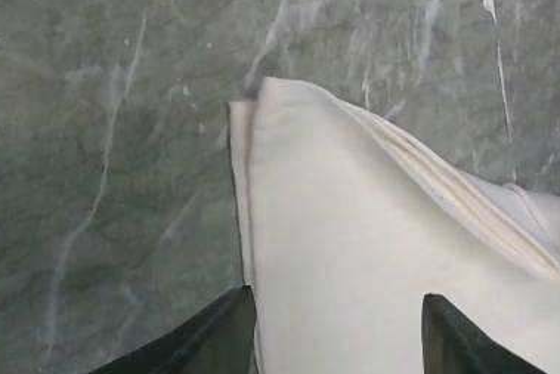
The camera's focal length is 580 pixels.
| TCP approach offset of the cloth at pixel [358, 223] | 10.9 centimetres |
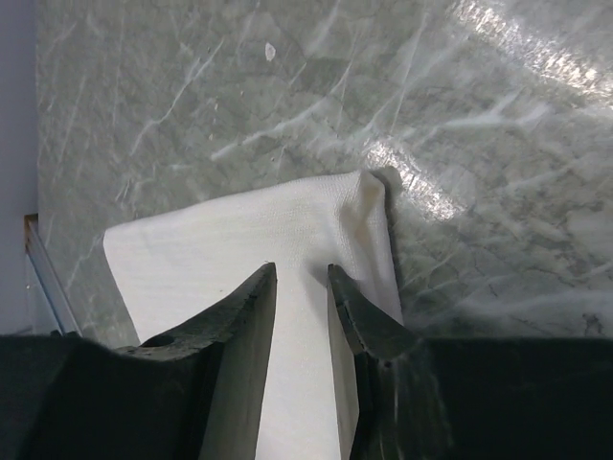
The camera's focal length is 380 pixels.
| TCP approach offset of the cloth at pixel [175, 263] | 5.3 centimetres |
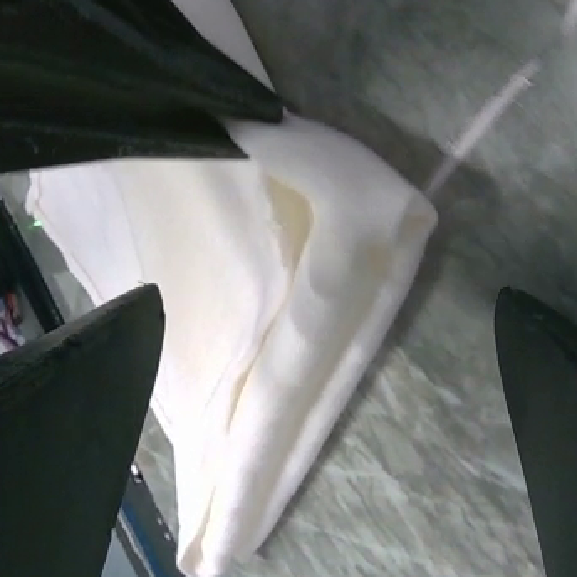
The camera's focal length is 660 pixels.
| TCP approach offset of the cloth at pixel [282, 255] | 3.6 centimetres |
